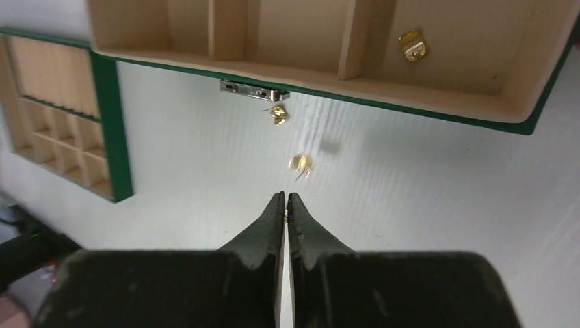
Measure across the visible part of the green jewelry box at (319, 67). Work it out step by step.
Real span ≈ 17.7 cm
Opposite edges: (156, 67), (560, 67)
Apparent span = 560 − 156 = 404 px
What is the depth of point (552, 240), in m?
0.15
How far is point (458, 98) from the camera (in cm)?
12.0
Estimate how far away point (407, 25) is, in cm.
14.6
